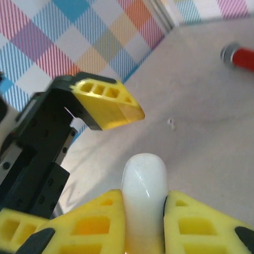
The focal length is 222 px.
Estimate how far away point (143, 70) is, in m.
0.774
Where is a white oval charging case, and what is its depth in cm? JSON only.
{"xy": [143, 182], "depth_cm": 8.6}
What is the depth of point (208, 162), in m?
0.393
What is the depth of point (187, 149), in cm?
43.9
